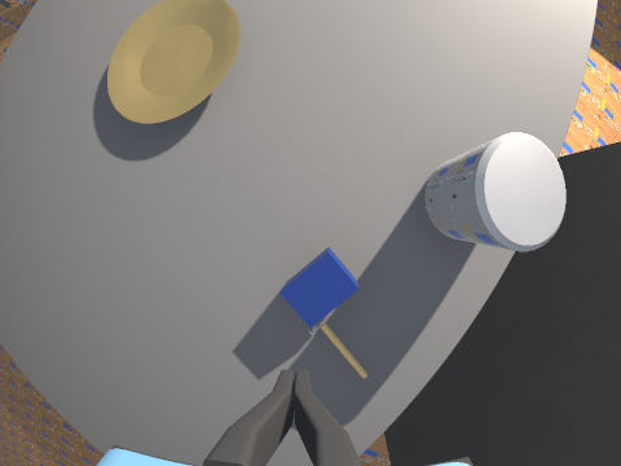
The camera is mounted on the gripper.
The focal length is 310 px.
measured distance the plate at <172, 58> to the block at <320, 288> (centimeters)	27.7
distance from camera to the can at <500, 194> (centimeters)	15.3
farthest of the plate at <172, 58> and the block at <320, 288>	plate
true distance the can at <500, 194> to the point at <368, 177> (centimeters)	13.0
